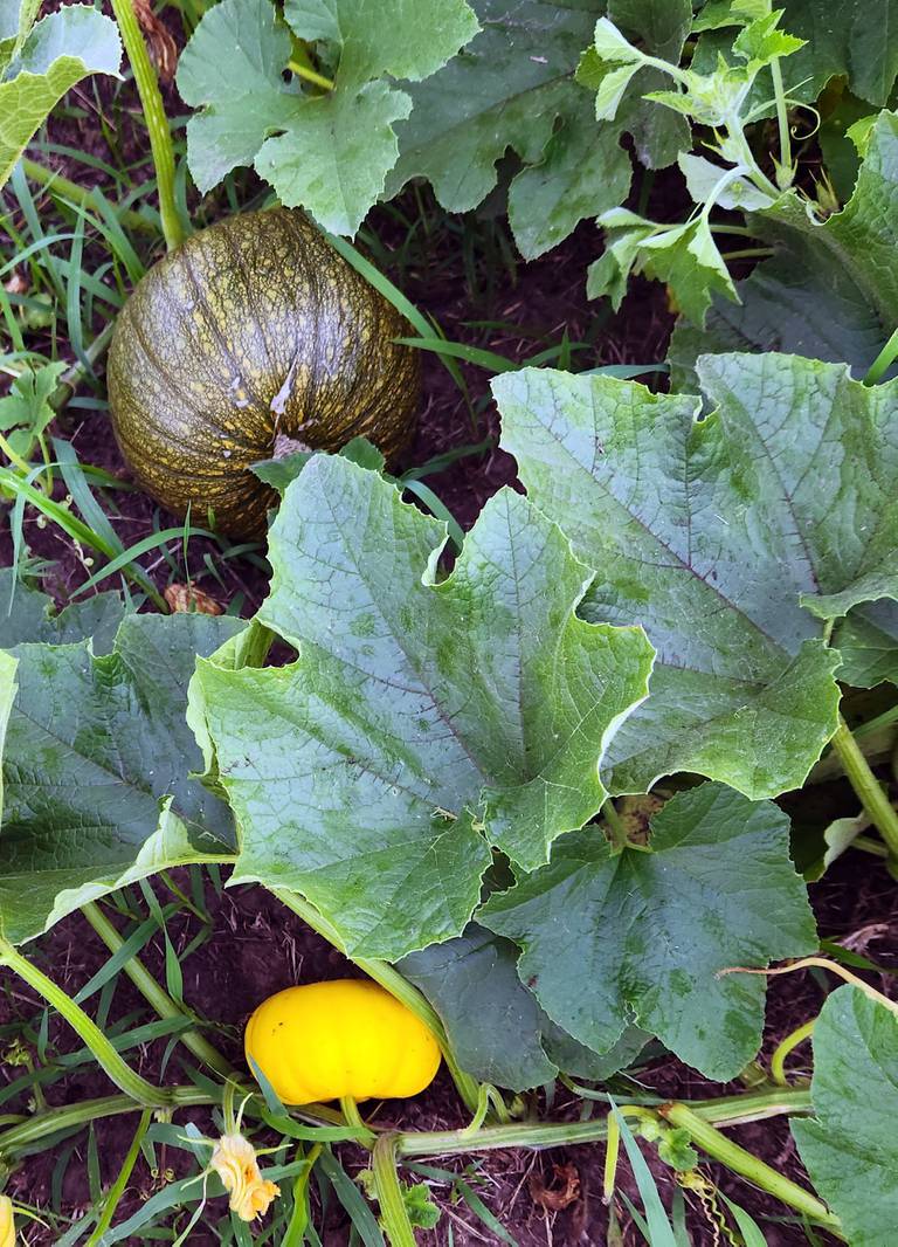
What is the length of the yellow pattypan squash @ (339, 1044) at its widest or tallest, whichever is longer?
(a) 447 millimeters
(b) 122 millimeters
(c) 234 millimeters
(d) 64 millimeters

(b)

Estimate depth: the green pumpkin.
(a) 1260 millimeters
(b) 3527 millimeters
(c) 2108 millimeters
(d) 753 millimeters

(a)

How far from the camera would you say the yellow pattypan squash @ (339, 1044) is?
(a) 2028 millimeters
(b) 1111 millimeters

(b)

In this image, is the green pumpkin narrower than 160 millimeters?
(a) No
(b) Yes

(a)

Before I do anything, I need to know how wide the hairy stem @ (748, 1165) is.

14 millimeters

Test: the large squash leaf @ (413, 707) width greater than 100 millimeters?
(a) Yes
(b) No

(a)

